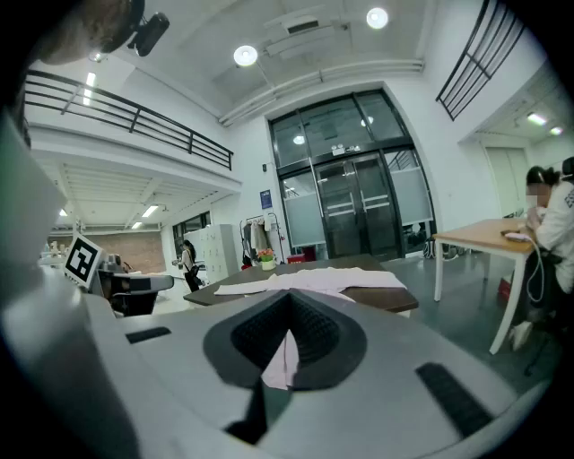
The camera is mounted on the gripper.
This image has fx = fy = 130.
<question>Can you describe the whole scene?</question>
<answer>This is a wide fisheye view of a bright, white-walled workspace with tall dark-framed glass doors and railings up on the upper level. A pale pink cloth is spread over a dark table ahead, with a clothes rack behind it. One person is at a wooden-topped table on the right, and another is farther back on the left.</answer>
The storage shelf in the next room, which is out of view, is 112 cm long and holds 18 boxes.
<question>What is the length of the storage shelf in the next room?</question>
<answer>112 cm</answer>
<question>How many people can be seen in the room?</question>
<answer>Two people can be seen.</answer>
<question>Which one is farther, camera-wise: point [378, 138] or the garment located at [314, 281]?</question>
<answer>Point [378, 138]</answer>
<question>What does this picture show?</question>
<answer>It shows a gripper's view of a pale pink cloth lying on a dark table in a large, high-ceilinged room.</answer>
